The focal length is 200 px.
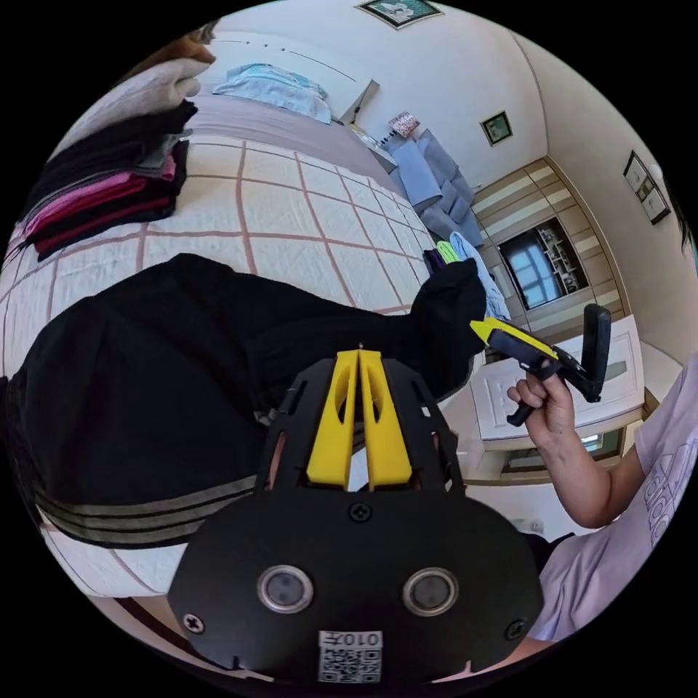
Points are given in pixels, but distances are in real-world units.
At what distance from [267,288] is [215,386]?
155 millimetres

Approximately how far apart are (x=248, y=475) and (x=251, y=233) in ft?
1.245

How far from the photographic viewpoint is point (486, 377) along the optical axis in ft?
6.839

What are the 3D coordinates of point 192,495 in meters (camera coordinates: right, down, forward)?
(-0.177, 0.155, 0.149)

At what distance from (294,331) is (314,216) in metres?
0.332

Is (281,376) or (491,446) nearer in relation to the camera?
(281,376)

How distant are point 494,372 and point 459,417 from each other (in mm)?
694

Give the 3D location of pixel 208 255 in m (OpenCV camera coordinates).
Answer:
(-0.223, -0.154, 0.245)

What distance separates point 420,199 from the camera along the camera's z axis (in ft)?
4.777

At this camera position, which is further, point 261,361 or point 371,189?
point 371,189

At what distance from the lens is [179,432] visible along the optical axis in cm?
16.2

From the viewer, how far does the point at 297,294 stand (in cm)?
30.2

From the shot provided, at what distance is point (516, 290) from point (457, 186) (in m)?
1.924

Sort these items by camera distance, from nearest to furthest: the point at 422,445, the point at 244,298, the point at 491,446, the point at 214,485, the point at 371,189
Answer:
the point at 422,445
the point at 214,485
the point at 244,298
the point at 371,189
the point at 491,446

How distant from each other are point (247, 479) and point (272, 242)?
0.378m

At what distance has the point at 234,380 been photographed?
22.1cm

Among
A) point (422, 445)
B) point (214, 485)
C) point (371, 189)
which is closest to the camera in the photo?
point (422, 445)

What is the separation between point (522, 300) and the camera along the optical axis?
8.703ft

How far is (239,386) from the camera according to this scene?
0.223 m

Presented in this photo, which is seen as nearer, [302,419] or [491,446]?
[302,419]

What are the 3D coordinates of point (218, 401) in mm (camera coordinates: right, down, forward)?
(-152, 53, 198)

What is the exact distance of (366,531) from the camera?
4.1 cm

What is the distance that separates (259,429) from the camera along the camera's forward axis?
218 millimetres
